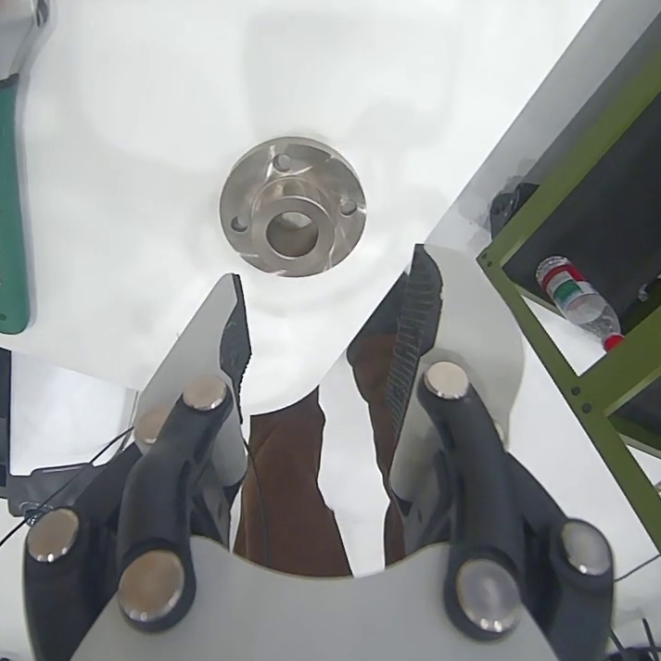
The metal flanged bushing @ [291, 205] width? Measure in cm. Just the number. 5.3
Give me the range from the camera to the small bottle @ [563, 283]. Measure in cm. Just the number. 73.8
